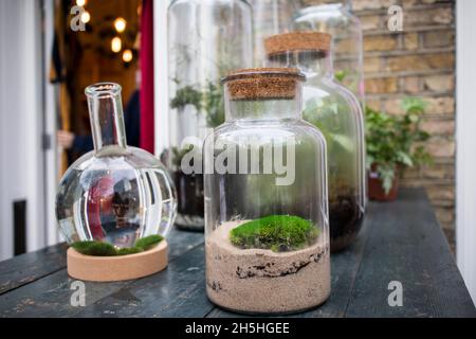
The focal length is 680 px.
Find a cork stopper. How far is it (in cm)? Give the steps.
Position in the image: (263, 83)
Edge pixels: (223, 83), (305, 78)
Size in the image = sqrt((305 - 223)^2 + (83 - 78)^2) = 82 px
True size: about 9.6 cm
Depth = focal length * true size / size in the image = 680 * 9.6 / 82 = 79.6 cm
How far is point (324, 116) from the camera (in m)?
1.00
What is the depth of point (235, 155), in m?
0.81
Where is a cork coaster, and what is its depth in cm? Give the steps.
Position in the image: (116, 265)
Edge pixels: (68, 269), (167, 261)
Size in the image = sqrt((167 - 68)^2 + (269 - 261)^2) = 99 px
True size: about 13.5 cm
Depth = focal length * true size / size in the image = 680 * 13.5 / 99 = 92.7 cm
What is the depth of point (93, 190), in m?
0.91
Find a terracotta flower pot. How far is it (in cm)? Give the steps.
Position in the image: (379, 186)
Edge pixels: (368, 175), (396, 199)
Size in the image = sqrt((396 - 368)^2 + (199 - 175)^2) = 37 px
True size: about 8.6 cm
Depth = focal length * true size / size in the image = 680 * 8.6 / 37 = 158.1 cm
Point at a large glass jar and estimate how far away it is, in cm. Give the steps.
Position in the image: (266, 198)
Edge pixels: (263, 69), (270, 313)
Size in the image = sqrt((270 - 263)^2 + (313 - 69)^2) = 244 px
True size: about 28.8 cm
Depth = focal length * true size / size in the image = 680 * 28.8 / 244 = 80.3 cm
